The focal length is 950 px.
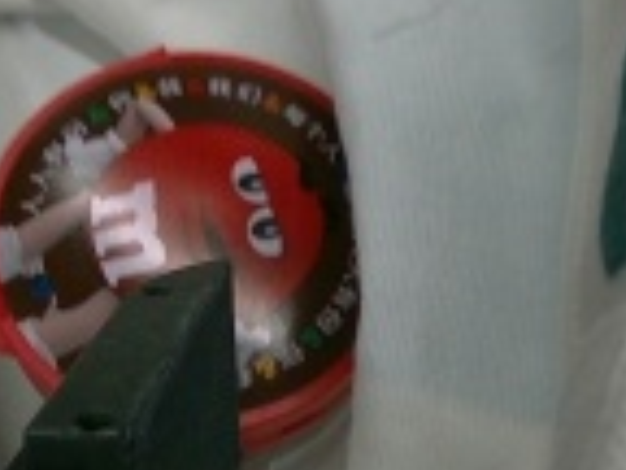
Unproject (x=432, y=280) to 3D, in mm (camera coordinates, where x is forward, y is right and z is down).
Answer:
(124, 16, 6)

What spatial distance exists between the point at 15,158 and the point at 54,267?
2.0cm

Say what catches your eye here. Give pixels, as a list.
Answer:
- jar (176,258)

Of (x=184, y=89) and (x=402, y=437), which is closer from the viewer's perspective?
(x=402, y=437)

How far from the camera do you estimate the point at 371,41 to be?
0.137 metres

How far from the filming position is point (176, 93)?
15.3 cm

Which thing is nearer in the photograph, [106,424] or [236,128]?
[106,424]

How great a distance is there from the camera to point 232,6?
20.3 cm

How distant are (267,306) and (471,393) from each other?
36 mm

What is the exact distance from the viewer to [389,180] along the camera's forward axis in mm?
129

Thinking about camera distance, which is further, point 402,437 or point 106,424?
point 402,437

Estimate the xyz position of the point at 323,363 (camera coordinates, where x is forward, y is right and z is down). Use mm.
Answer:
(138, 2, 19)

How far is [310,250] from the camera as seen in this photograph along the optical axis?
0.143 metres

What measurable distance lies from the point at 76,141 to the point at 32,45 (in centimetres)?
9.8

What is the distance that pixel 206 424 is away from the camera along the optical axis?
0.293ft

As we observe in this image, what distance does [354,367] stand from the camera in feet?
0.454

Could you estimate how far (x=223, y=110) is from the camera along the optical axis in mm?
152
